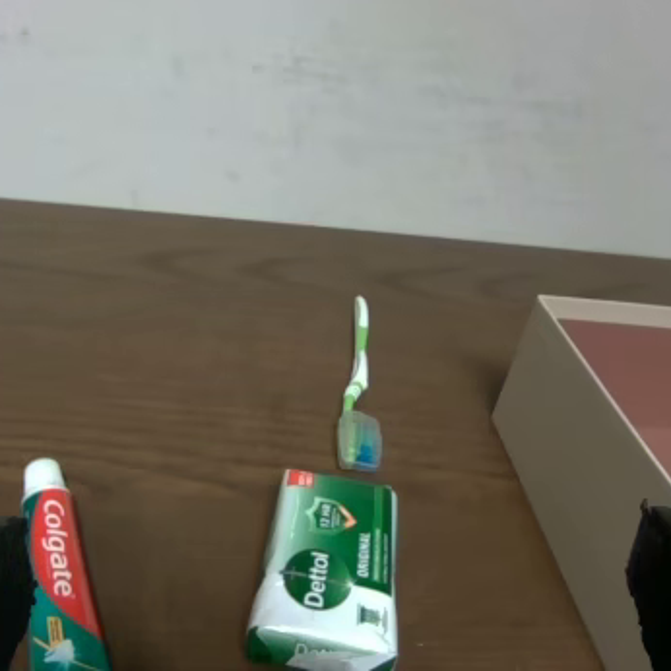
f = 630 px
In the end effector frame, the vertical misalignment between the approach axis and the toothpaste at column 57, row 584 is 127 millimetres down.
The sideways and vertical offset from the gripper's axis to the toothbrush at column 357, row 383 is 24 millimetres to the right and 143 millimetres down.
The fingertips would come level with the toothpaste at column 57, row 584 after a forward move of 103 millimetres.
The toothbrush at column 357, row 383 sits 315 millimetres from the gripper's fingertips.
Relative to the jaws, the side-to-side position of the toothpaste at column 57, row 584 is 102 millimetres to the left.
